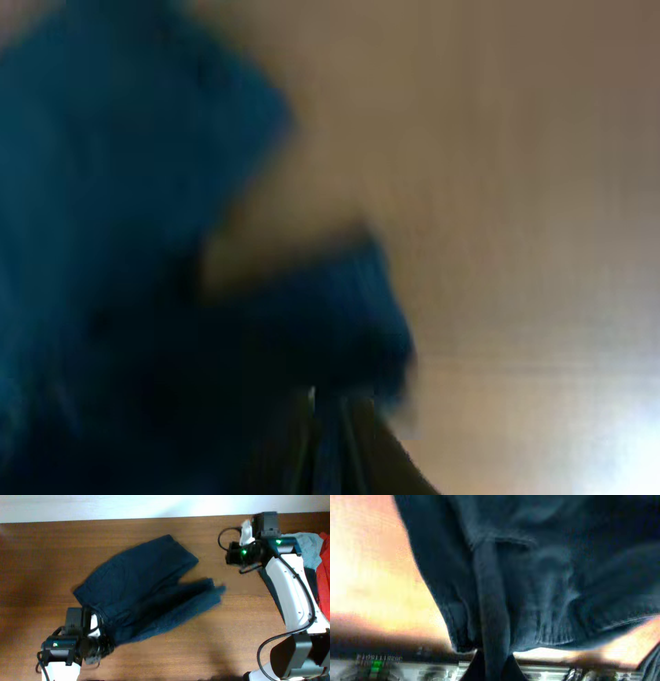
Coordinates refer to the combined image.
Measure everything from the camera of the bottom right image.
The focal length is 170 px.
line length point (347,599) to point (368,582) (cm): 2.8
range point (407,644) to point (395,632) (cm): 2.1
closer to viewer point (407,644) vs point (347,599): point (347,599)
